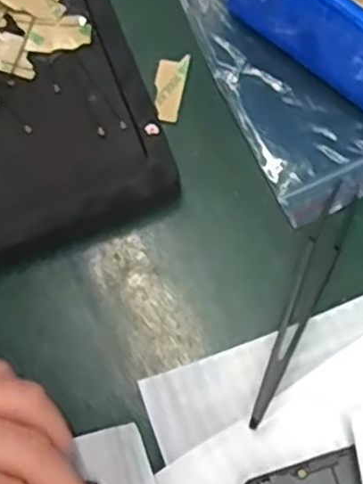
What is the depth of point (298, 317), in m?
0.285
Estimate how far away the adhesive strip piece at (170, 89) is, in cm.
33.2
